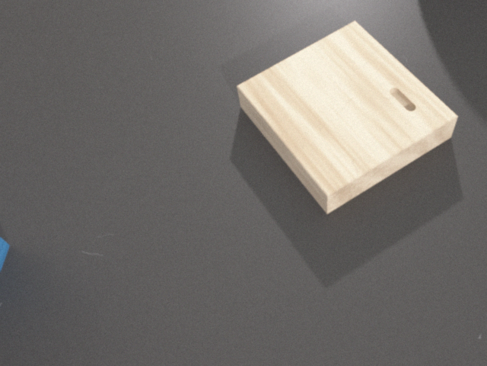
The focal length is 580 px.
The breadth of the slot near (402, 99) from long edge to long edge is 0.2 in.
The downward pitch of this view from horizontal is 59 degrees.
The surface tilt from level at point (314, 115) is 0 degrees.
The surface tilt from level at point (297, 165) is 89 degrees.
